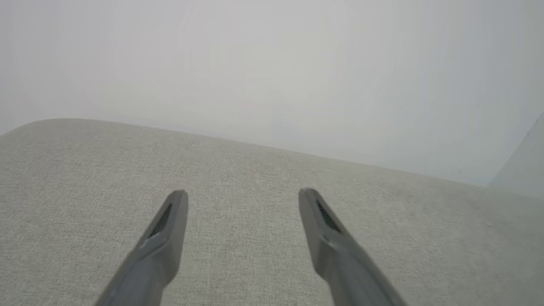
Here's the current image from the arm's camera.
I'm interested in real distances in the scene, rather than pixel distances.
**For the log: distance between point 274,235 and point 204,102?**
39.5cm

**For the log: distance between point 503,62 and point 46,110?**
98.5cm

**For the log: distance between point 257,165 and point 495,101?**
60.6cm

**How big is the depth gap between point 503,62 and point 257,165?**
23.0cm

